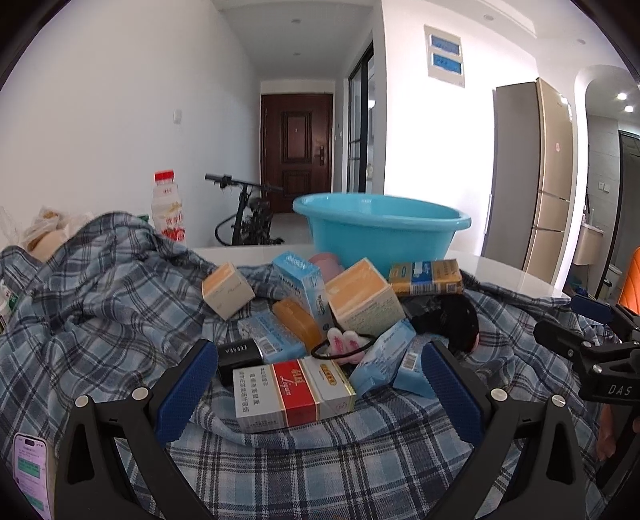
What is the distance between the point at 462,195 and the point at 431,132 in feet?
1.74

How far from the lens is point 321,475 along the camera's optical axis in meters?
0.12

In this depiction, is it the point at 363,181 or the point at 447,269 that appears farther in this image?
the point at 363,181

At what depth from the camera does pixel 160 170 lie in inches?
38.01

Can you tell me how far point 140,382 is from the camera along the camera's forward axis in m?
0.15

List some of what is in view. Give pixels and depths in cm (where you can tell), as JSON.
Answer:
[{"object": "blue plaid cloth", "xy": [99, 319]}, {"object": "light blue basin", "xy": [379, 227], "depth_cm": 29.2}, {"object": "orange soap", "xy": [297, 321], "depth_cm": 23.4}, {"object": "red-capped drink bottle", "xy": [168, 209], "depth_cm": 38.5}, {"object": "black box", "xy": [238, 353], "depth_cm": 19.7}, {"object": "pink hair tie", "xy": [344, 343]}]

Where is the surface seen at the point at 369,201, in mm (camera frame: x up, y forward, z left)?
(154, 534, -111)

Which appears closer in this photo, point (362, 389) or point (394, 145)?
point (362, 389)

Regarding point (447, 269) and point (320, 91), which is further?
point (320, 91)

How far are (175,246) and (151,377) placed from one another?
9.50 inches

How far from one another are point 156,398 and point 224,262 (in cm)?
44.0

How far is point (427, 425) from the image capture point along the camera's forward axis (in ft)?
0.51

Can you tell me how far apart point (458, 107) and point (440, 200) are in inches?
29.23

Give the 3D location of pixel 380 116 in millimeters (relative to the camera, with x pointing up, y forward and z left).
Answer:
(1061, 1420, -415)

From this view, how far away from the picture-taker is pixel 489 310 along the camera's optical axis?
26.2 centimetres

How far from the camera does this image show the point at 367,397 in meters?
0.19

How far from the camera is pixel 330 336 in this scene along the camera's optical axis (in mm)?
211

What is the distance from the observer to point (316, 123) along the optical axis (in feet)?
11.78
